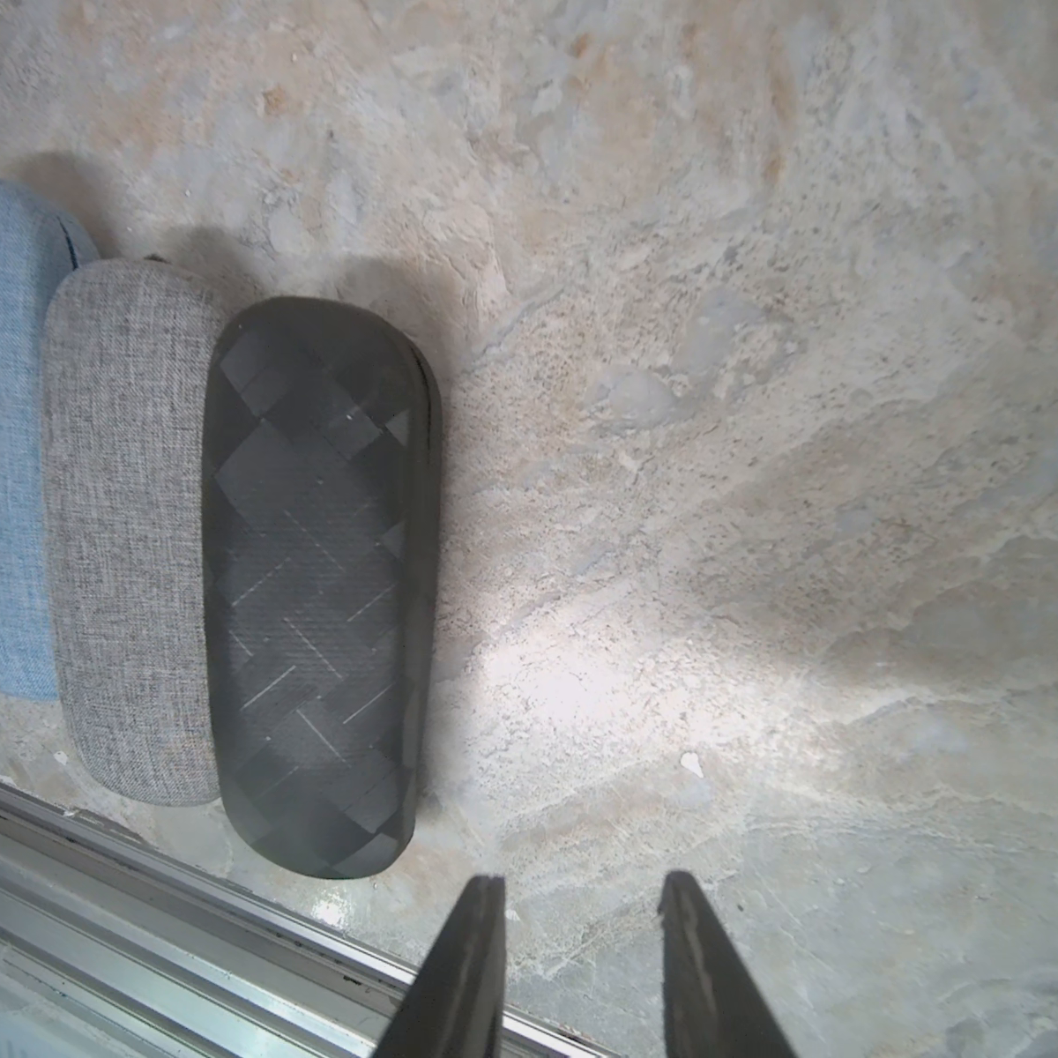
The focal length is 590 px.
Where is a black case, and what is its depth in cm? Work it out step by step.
Pixel: (318, 398)
Opposite edges: (311, 875), (324, 300)
Span in the image = √((324 − 311)² + (875 − 300)²) = 575 px
Physical span ≈ 15.5 cm
Depth = focal length × physical span ÷ span in the image = 590 × 15.5 ÷ 575 = 15.9 cm
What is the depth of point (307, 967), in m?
0.235
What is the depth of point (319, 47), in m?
0.168
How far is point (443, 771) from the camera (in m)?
0.195
